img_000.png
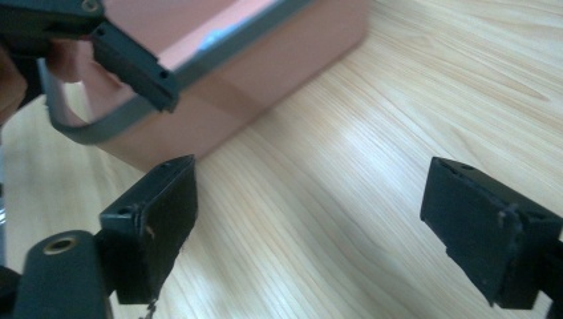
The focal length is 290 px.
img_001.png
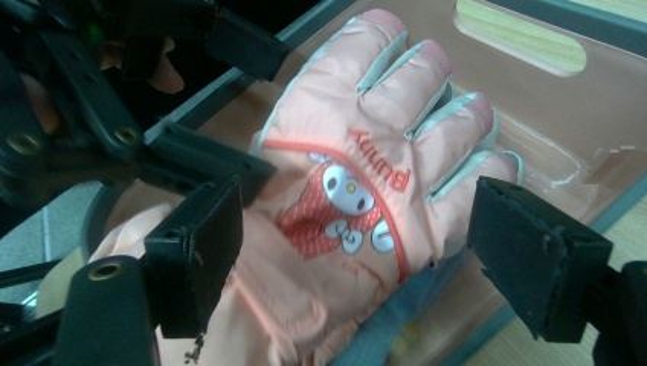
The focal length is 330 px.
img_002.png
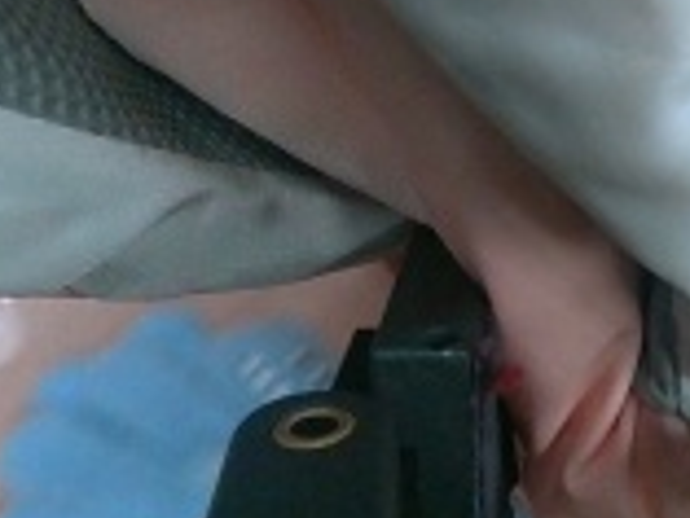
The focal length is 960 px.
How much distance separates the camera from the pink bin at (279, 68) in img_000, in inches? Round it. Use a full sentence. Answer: From the lens, the pink bin at (279, 68) in img_000 is about 9 in away.
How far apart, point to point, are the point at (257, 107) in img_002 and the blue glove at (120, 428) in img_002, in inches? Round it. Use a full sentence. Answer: The distance from the point at (257, 107) in img_002 to the blue glove at (120, 428) in img_002 is 7 in.
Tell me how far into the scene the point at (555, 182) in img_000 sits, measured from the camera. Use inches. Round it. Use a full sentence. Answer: The point at (555, 182) in img_000 has a depth from the camera of 7 in.
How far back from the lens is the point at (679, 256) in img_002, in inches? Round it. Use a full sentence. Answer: The camera depth at the point at (679, 256) in img_002 is 3 in.
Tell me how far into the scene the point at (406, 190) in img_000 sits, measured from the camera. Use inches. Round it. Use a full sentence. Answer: From the lens, the point at (406, 190) in img_000 is about 8 in away.
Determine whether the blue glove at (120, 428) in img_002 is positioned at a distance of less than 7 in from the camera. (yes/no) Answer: no
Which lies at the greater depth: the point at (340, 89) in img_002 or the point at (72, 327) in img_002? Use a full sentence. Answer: Of the pair the point at (340, 89) in img_002 and the point at (72, 327) in img_002, the one farther out is the point at (72, 327) in img_002.
